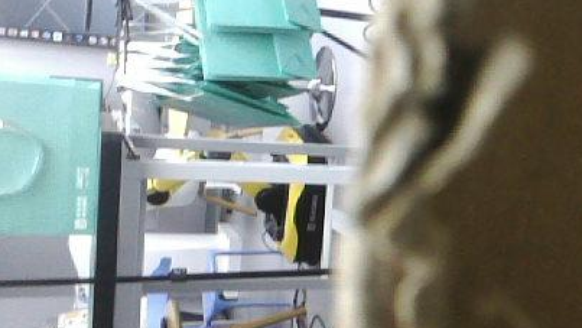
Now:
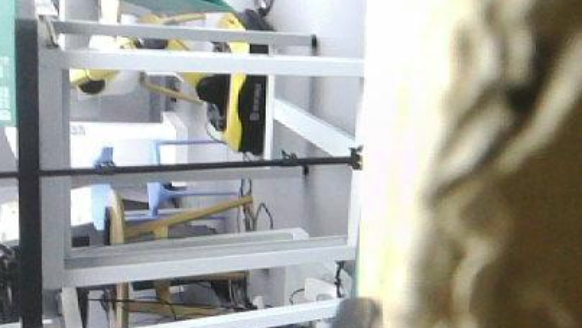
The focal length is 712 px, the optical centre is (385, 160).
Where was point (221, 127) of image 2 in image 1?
[278, 237]
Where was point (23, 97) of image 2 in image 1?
[104, 206]
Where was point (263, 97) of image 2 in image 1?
[321, 207]
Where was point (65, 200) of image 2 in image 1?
[136, 306]
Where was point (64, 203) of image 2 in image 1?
[135, 309]
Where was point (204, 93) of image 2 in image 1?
[263, 203]
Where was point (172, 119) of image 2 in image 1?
[227, 230]
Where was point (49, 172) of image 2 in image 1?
[124, 278]
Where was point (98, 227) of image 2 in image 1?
out of view
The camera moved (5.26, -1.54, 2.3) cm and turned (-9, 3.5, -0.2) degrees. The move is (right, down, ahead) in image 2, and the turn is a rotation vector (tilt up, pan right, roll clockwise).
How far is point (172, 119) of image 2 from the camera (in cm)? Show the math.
Same point in image 1: (227, 230)
Lens distortion: small
Without the rotation = (227, 230) rotated by (9, -3.5, 0.2) degrees = (181, 117)
Parallax in x = 181 - 172 = 9 px, too small to triangulate
Depth ~ 502.1 cm
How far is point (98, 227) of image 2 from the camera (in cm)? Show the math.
Same point in image 1: out of view, so can't triangulate
Depth ~ 348.4 cm
